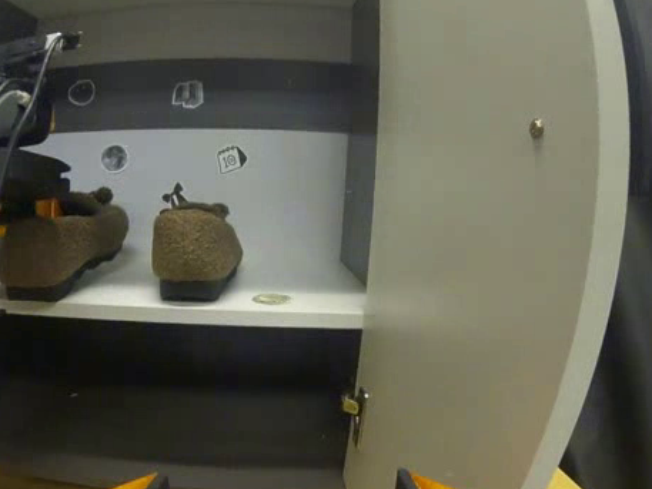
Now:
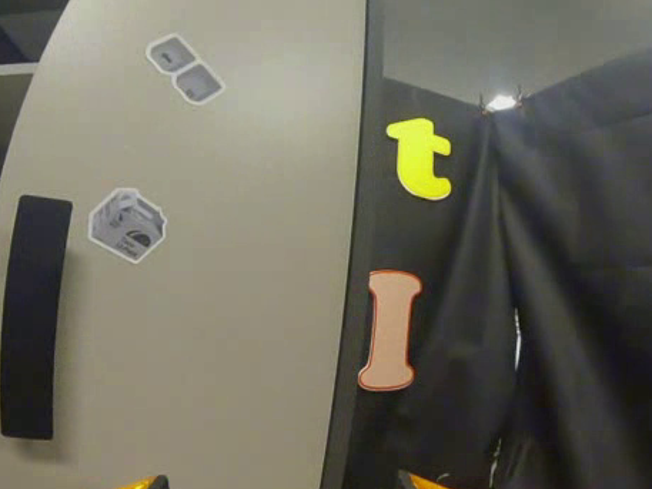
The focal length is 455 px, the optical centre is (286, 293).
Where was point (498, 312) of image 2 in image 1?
hidden
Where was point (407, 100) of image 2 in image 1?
out of view
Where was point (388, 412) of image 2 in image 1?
hidden
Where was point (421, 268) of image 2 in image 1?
hidden
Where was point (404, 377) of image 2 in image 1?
hidden
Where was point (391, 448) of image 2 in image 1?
hidden
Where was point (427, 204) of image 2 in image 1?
hidden
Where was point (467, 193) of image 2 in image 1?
hidden
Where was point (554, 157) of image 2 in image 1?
hidden
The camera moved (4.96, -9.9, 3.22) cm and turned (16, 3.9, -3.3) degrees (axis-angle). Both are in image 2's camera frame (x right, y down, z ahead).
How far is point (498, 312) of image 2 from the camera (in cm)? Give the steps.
In image 1: hidden, so can't triangulate
Depth by eye ≈ 103.0 cm
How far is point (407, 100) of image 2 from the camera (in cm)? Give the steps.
In image 1: out of view, so can't triangulate
Depth by eye ≈ 113.2 cm
